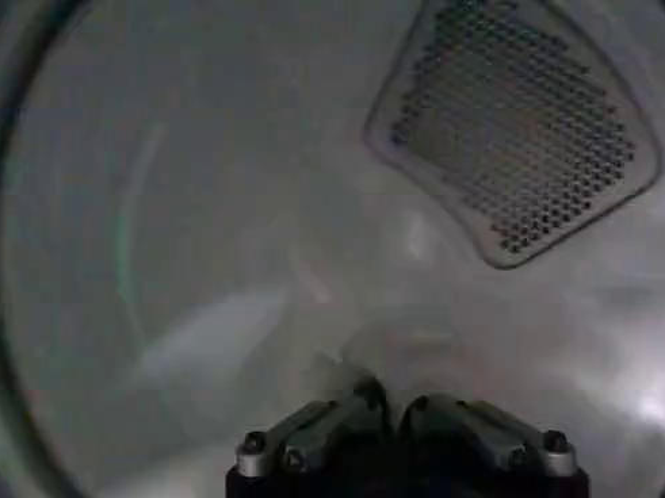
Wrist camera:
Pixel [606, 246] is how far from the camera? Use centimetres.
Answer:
14.2
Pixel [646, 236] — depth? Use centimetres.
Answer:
14.0
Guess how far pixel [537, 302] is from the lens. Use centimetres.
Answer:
14.6
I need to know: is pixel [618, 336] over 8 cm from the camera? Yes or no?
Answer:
yes
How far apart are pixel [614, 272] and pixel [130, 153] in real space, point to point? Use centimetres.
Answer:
18.3
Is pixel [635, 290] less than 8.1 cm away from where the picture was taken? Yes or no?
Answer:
no
